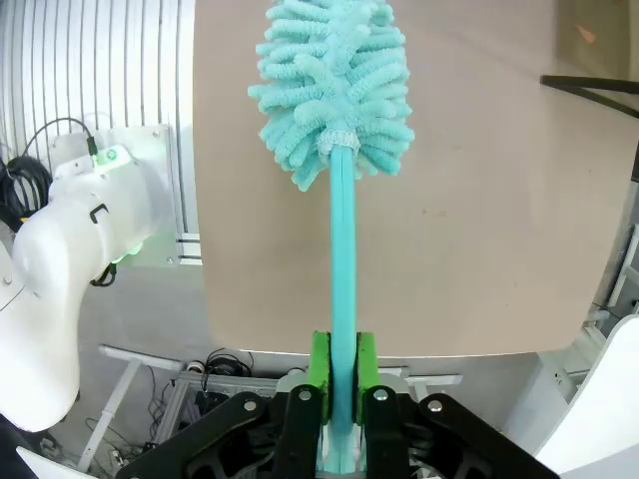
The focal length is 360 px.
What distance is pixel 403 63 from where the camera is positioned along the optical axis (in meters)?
0.146

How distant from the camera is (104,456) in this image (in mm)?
2008

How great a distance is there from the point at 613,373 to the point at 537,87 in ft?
2.123

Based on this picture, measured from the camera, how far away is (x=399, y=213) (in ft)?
1.341

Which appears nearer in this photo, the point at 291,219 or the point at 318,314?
the point at 291,219

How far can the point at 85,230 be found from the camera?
355 mm

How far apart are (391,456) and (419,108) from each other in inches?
14.05

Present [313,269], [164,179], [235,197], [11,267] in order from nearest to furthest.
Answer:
[11,267], [235,197], [313,269], [164,179]

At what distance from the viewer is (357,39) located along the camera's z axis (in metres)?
0.139

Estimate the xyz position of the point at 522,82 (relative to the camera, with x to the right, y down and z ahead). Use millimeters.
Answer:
(235, -190, 337)

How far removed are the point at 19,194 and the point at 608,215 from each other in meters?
1.003

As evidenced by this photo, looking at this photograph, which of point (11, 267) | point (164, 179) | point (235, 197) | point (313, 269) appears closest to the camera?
point (11, 267)

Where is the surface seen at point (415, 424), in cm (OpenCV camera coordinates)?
(2.9, 5.3, 9.7)

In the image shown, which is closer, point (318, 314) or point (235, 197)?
point (235, 197)

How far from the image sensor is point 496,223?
1.350 feet

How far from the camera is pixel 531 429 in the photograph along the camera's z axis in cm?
153.9

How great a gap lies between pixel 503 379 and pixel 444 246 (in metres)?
1.648

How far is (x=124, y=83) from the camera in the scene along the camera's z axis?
462 millimetres

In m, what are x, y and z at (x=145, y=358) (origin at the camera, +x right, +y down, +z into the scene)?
(-0.780, 0.502, 1.445)

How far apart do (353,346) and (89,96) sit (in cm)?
58.6

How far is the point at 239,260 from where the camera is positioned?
1.428 feet

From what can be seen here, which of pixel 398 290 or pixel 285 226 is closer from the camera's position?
pixel 285 226

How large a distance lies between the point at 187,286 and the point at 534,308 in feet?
3.892
